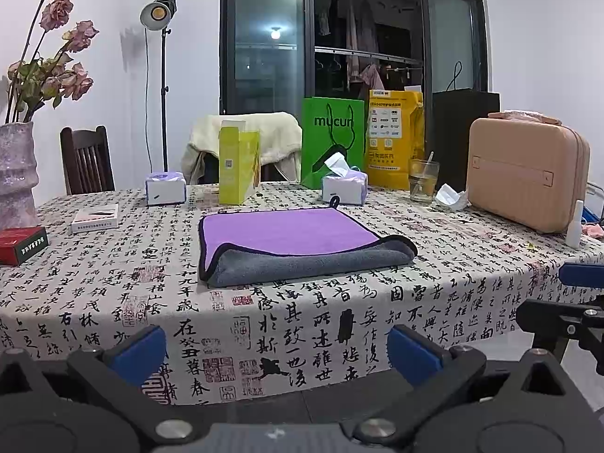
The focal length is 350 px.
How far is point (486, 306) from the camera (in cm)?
43.6
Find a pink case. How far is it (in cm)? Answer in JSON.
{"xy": [527, 174], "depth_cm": 59.6}
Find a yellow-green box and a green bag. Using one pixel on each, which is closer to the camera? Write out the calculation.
Yellow-green box: at (237, 169), depth ≈ 77.5 cm
Green bag: at (333, 136), depth ≈ 96.6 cm
Comparison: 77.5 < 96.6
Closer to the camera: yellow-green box
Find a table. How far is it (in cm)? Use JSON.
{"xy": [93, 295], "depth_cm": 37.4}
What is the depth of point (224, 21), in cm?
206.9
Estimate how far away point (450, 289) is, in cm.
41.0
